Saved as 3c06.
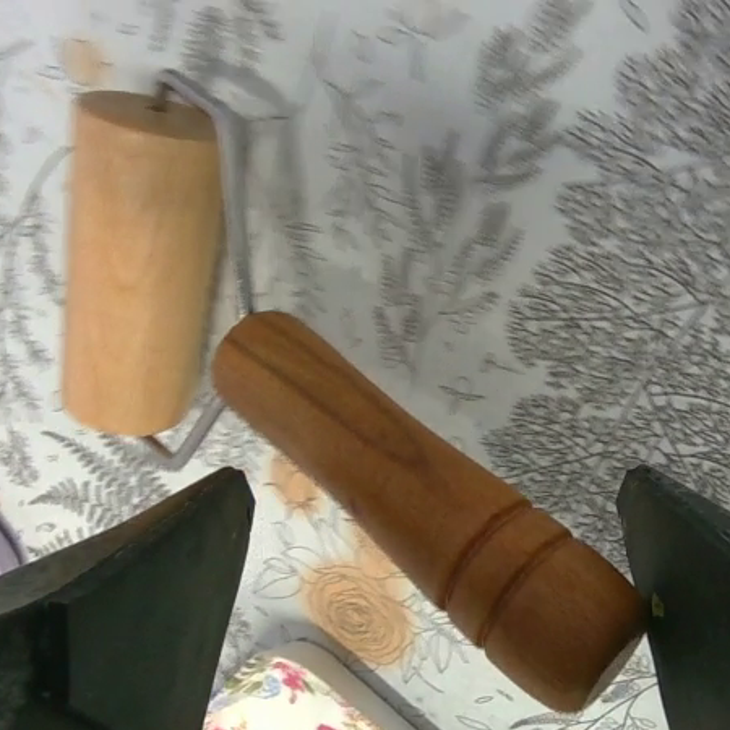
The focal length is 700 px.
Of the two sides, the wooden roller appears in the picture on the right.
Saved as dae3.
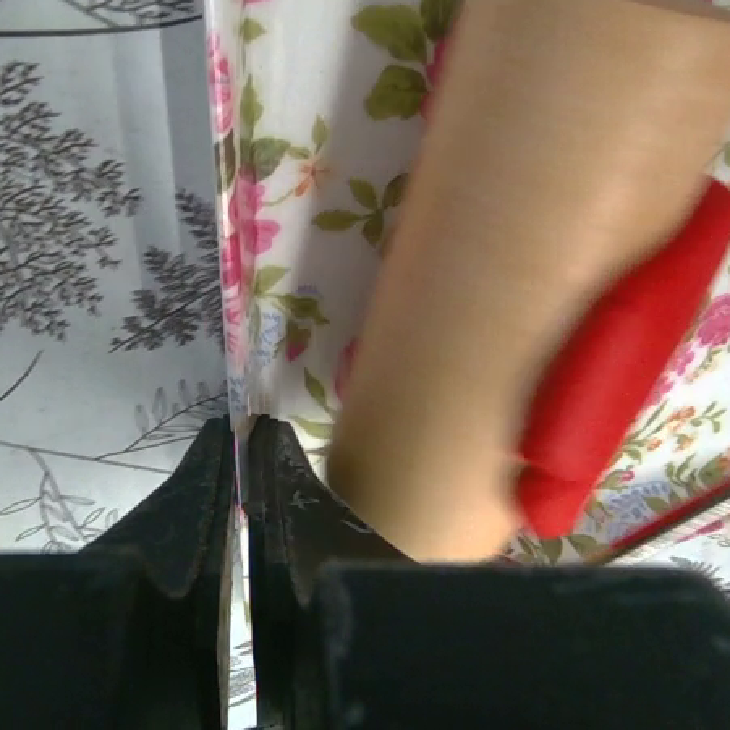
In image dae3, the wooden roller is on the right.
